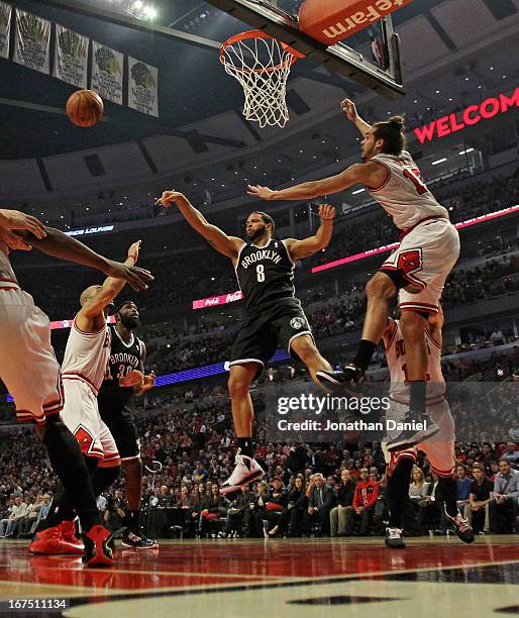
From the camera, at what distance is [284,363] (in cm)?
2845

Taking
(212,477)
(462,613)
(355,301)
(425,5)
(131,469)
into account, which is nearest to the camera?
(462,613)

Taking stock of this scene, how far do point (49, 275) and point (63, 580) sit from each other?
33785mm

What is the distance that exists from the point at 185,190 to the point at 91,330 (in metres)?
28.9

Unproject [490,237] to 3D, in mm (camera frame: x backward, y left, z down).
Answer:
(-26578, -9362, -2889)

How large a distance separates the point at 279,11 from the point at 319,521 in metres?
8.14

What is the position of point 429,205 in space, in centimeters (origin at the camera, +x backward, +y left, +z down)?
(-466, -121, -74)

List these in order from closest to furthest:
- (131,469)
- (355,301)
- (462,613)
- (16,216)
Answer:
(462,613)
(16,216)
(131,469)
(355,301)

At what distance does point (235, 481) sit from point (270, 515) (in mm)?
7086

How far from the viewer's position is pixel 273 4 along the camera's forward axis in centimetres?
615

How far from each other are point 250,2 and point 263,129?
24.1 metres

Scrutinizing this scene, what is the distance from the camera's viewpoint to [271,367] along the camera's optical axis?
2867 cm

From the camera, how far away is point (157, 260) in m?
35.4

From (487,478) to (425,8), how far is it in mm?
18977

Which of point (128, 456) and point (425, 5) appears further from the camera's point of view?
point (425, 5)

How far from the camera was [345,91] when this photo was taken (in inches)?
1033

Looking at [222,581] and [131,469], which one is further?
[131,469]

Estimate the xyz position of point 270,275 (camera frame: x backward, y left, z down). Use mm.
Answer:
(-5324, -86, -275)

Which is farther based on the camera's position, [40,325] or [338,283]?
[338,283]

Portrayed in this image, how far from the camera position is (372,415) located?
52.6 ft

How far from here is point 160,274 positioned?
3509 cm

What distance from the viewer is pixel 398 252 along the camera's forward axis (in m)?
4.46

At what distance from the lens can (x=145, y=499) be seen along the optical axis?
48.6 feet
